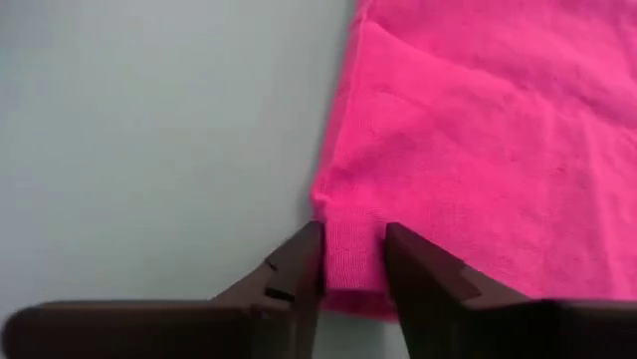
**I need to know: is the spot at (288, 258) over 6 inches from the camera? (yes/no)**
No.

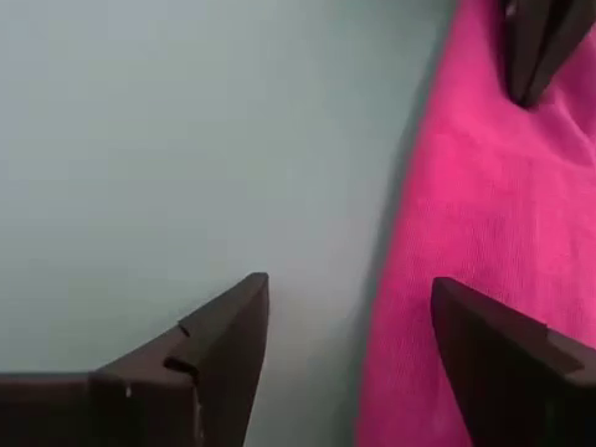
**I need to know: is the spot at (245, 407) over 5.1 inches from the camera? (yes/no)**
No.

